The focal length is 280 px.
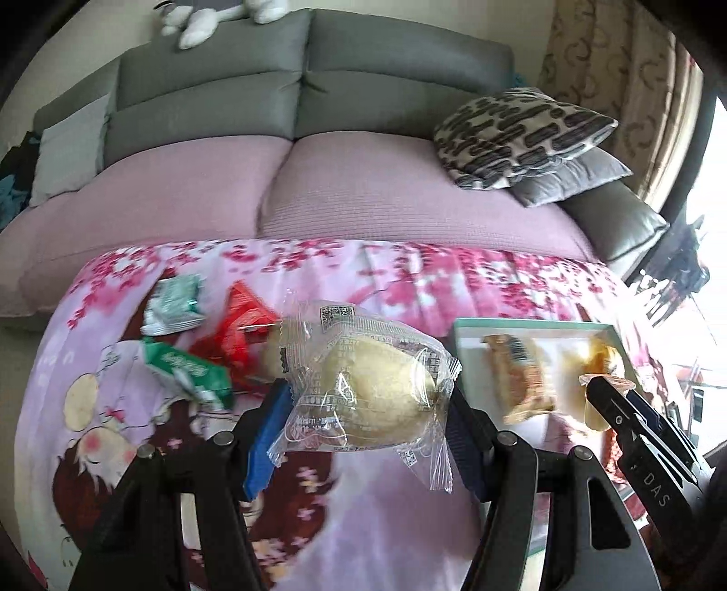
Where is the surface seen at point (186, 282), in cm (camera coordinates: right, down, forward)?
(-18.2, -3.2, 24.8)

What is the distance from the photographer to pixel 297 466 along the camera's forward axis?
188 mm

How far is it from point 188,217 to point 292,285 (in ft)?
0.89

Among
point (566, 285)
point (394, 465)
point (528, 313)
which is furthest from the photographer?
point (566, 285)

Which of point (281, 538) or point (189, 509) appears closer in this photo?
point (189, 509)

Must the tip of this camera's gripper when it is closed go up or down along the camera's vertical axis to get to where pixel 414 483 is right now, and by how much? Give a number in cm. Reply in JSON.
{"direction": "down", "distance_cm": 10.0}

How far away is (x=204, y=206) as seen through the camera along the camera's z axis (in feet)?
1.34

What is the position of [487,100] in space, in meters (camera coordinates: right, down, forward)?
(0.315, -0.533, 0.497)

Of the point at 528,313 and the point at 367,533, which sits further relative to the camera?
the point at 528,313

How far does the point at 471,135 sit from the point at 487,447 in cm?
63.5

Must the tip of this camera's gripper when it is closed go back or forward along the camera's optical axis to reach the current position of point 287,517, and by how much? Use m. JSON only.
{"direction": "forward", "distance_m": 0.030}

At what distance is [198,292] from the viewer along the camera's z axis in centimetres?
25.4

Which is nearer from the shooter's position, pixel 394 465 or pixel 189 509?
pixel 189 509

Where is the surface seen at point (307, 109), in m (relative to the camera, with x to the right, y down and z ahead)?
(-0.171, -0.633, 0.690)

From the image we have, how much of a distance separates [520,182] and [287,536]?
692mm

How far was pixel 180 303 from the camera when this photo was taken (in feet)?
0.74

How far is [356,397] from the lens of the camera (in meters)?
0.10

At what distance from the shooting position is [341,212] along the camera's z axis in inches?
16.22

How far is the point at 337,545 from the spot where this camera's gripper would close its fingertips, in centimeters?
13.9

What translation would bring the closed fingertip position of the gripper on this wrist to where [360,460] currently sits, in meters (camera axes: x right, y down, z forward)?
(-0.001, 0.081, 0.067)

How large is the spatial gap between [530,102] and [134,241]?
32.84 inches

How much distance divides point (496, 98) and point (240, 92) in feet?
2.44

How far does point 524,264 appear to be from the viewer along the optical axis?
0.39m

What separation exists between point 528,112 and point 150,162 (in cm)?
94.7

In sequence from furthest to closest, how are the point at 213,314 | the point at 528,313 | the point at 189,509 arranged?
the point at 528,313 → the point at 213,314 → the point at 189,509

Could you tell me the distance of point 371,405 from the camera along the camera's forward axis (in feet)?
0.34

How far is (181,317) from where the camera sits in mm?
224
